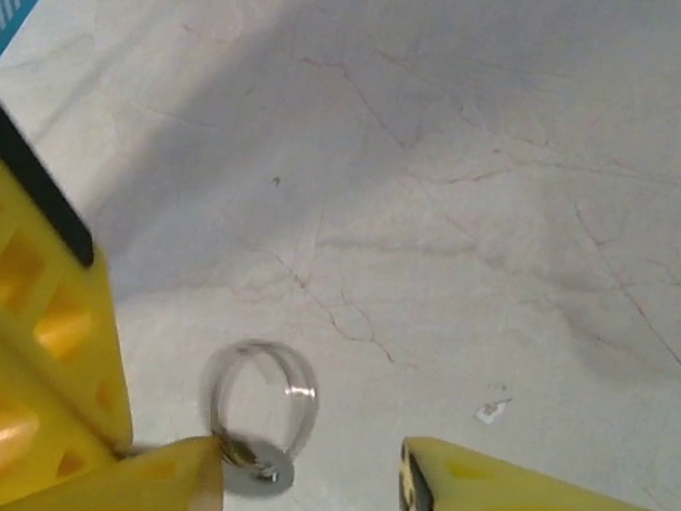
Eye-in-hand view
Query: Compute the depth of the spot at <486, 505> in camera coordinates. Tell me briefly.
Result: In this image, the depth of the spot at <486, 505> is roughly 7.2 centimetres.
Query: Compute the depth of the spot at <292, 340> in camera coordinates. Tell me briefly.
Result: In this image, the depth of the spot at <292, 340> is roughly 23.8 centimetres.
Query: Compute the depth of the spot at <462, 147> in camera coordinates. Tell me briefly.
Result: In this image, the depth of the spot at <462, 147> is roughly 22.6 centimetres.
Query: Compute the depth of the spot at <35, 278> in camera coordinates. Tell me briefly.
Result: In this image, the depth of the spot at <35, 278> is roughly 8.7 centimetres.
